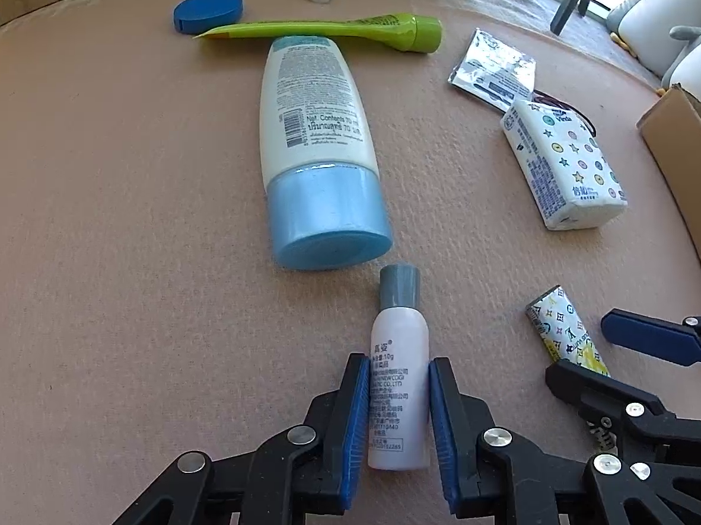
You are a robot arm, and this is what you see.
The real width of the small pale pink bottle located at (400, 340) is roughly 19mm.
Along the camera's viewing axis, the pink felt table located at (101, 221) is 118mm out.
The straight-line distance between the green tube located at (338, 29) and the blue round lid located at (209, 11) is 95mm.
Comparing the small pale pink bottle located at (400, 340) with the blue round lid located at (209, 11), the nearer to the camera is the small pale pink bottle.
